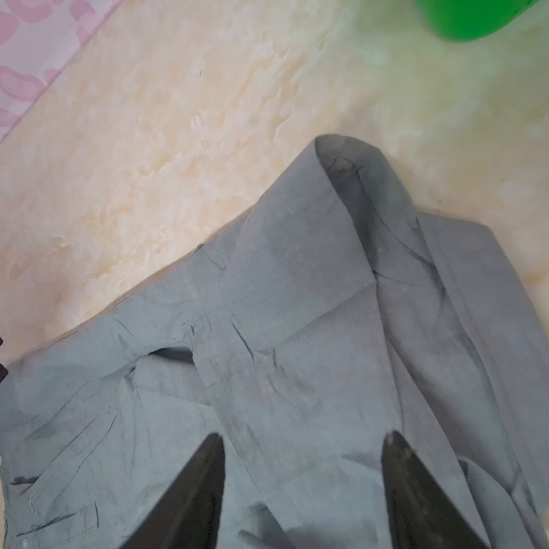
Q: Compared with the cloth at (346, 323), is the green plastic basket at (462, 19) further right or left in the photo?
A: right
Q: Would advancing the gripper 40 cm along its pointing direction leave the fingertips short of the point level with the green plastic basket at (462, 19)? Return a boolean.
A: False
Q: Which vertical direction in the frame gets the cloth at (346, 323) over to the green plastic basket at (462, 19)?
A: up
